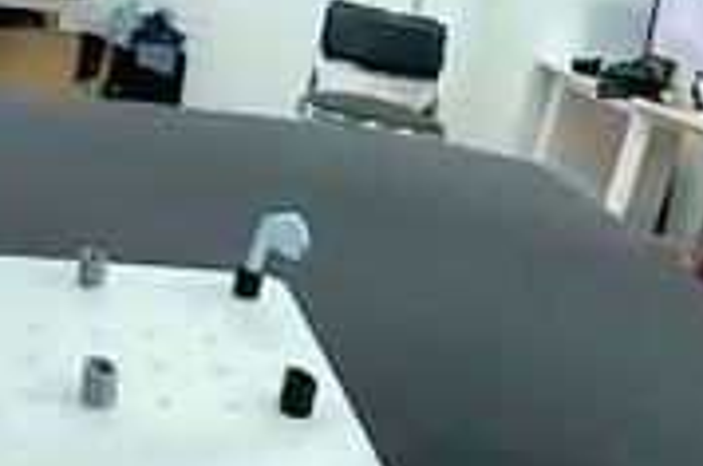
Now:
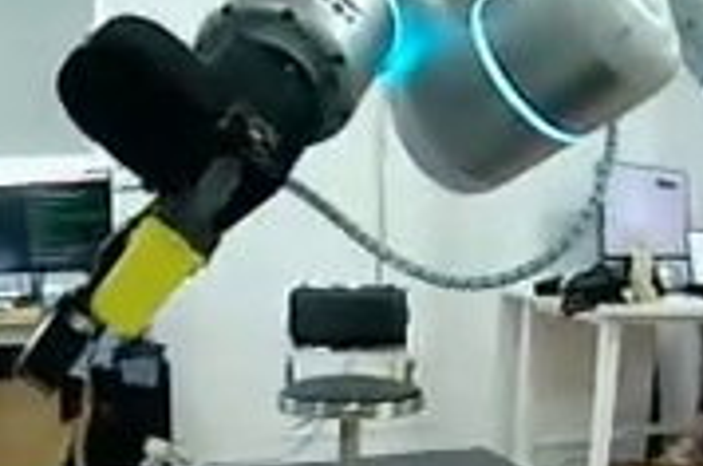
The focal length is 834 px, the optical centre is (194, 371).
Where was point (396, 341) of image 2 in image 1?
[427, 76]
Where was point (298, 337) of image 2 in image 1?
[328, 49]
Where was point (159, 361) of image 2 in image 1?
[178, 51]
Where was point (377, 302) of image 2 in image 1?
[414, 32]
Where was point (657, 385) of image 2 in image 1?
[669, 196]
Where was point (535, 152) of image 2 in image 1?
out of view
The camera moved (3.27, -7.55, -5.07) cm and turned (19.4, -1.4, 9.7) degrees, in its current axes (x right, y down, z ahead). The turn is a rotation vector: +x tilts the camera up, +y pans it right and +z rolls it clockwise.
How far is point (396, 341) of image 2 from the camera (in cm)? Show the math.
In image 1: (427, 76)
Lens distortion: too large to triangulate
Depth by eye ≈ 211.4 cm
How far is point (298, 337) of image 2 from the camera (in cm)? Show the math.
In image 1: (328, 49)
Lens distortion: too large to triangulate
Depth by eye ≈ 215.4 cm
